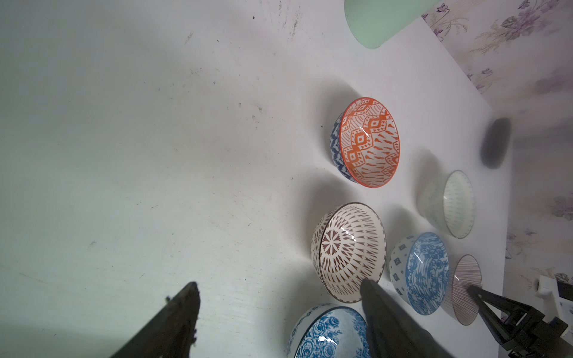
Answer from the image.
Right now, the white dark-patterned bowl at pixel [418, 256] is 37.7 cm from the gripper tips.
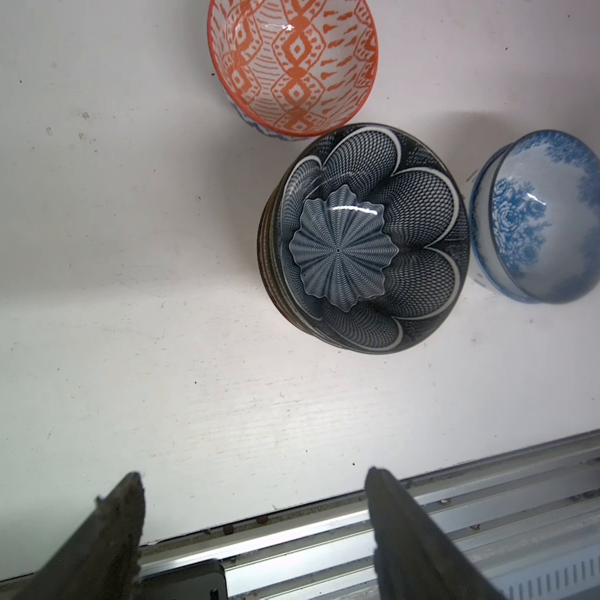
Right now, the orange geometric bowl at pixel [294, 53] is 28.8 cm from the gripper tips.
